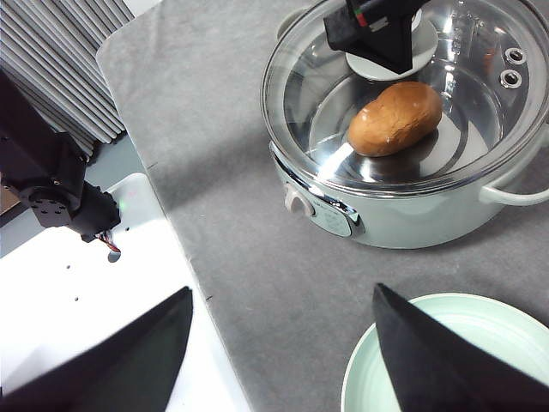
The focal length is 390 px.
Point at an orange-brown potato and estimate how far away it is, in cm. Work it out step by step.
Pixel: (394, 118)
Endpoints: (378, 96), (412, 145)
Span in pixels = sqrt((412 - 378)^2 + (145 - 96)^2) = 60 px
Real span: about 5.8 cm
Depth = focal length * real span / span in pixels = 390 * 5.8 / 60 = 37.7 cm
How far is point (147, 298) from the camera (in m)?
0.468
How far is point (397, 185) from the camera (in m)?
0.296
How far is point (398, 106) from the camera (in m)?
0.361
